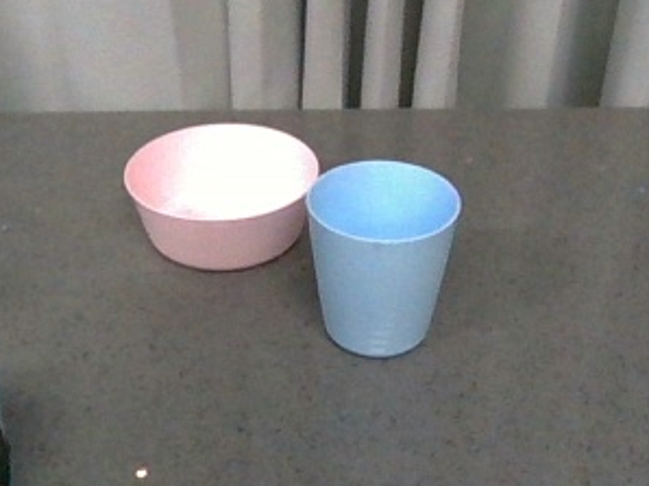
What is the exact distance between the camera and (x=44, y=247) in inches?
21.40

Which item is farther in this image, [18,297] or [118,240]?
[118,240]

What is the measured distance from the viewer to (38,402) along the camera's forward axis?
16.82 inches

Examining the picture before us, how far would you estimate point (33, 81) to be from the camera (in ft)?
2.35

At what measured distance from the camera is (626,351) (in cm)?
46.8

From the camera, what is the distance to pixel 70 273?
0.52 metres

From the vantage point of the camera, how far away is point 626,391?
44.2 centimetres

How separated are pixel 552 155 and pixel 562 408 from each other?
272 mm

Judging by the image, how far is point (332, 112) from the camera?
2.332 feet

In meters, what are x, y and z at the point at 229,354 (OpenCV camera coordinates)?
(-0.051, 0.059, 0.460)

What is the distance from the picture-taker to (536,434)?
0.41m

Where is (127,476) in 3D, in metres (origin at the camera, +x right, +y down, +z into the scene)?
(-0.089, 0.106, 0.389)

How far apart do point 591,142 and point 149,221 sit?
1.152 feet

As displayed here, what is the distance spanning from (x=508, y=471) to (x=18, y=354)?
25.8cm

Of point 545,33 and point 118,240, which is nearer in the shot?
point 118,240

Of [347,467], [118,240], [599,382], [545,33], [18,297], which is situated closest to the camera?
[347,467]

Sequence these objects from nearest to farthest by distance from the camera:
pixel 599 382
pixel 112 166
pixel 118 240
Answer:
pixel 599 382, pixel 118 240, pixel 112 166

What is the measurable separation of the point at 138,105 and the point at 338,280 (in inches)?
14.14

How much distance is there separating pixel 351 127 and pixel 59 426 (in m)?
0.36

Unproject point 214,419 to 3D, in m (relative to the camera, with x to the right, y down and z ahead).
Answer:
(-0.054, 0.086, 0.419)

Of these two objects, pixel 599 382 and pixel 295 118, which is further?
pixel 295 118

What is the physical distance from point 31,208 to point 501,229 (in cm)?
31.4

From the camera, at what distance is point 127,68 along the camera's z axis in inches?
27.67
